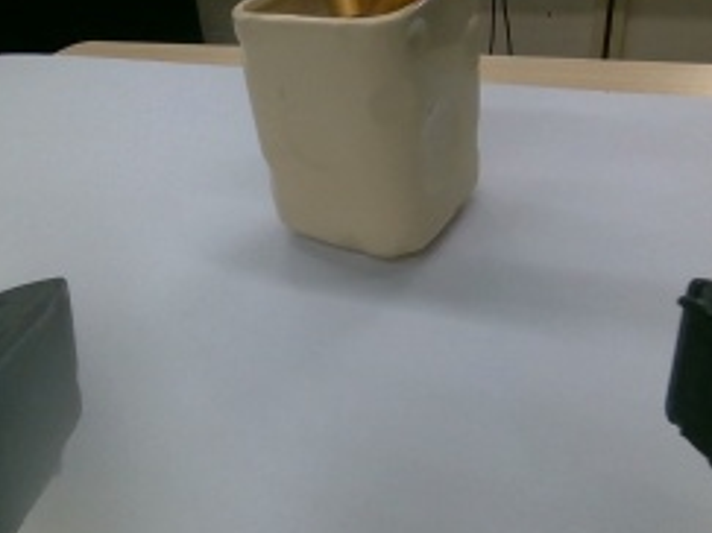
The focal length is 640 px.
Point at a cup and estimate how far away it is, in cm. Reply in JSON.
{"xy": [361, 80], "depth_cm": 22.9}
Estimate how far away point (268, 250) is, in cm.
30.6
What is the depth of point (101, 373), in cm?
25.6
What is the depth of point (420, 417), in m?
0.214
